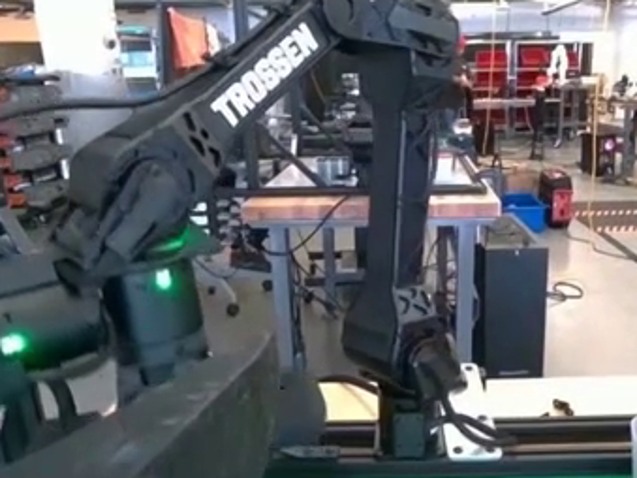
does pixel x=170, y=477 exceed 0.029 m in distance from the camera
yes
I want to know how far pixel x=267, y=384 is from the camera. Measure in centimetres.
About 9.9 cm.
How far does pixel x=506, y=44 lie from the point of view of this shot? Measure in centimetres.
Roughly 475.8 cm.
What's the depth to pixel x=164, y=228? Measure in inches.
Maybe 14.4 in.
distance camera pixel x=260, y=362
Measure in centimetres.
That's 9.5 cm.
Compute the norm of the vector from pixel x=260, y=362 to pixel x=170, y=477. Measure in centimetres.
About 2.8 cm.
